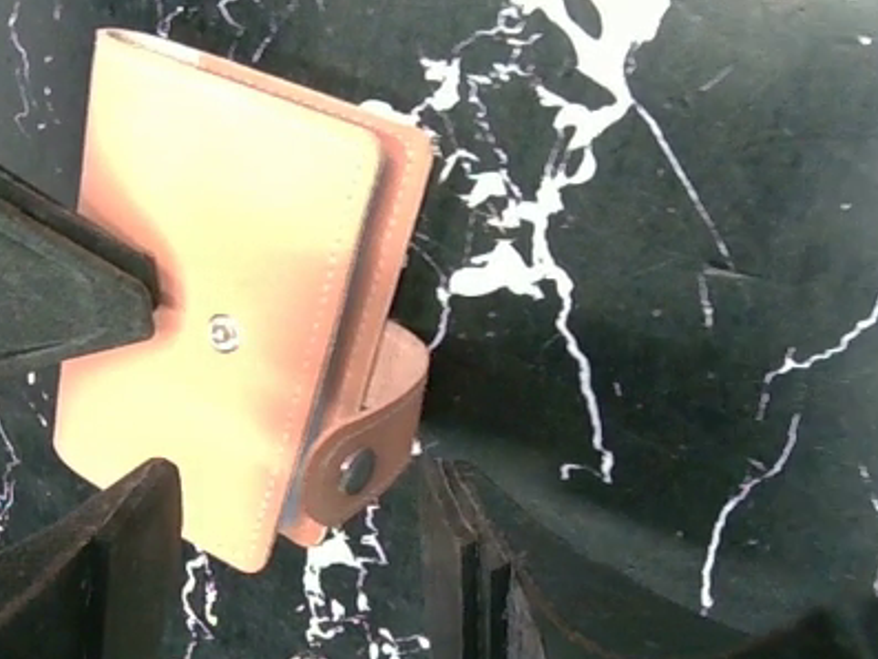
Is the closest approach of the TCP's axis to the reddish-brown leather wallet near (268, 195) within 0.04 m?

yes

How far forward of the tool tip is the reddish-brown leather wallet near (268, 195), along the tool axis? No need to be exact. Reply in plain English.

0.05 m ahead.

